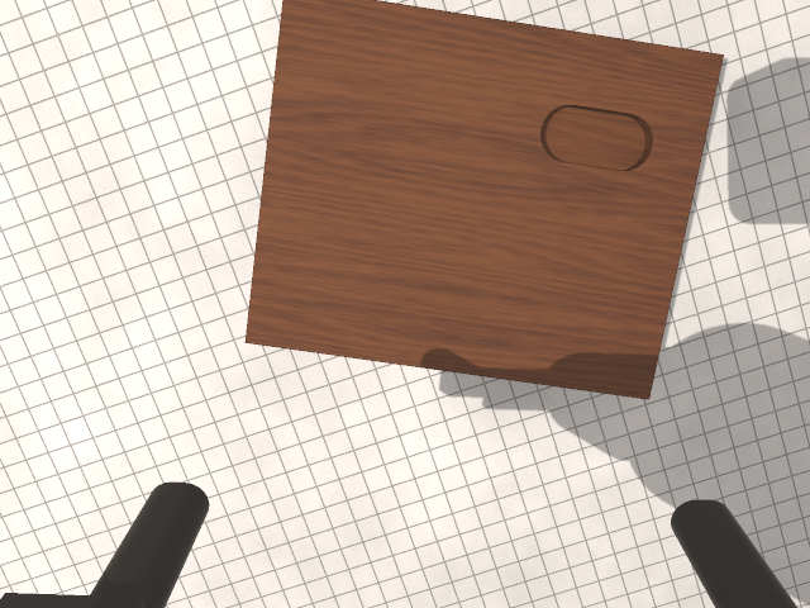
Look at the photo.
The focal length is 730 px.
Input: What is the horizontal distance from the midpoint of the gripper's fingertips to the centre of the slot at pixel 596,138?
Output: 4.3 in
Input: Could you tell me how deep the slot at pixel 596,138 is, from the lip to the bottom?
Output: 0.4 in
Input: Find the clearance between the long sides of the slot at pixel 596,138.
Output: 0.9 in
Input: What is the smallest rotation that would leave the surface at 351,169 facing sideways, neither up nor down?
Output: 90 degrees
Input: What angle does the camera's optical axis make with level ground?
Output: 80 degrees
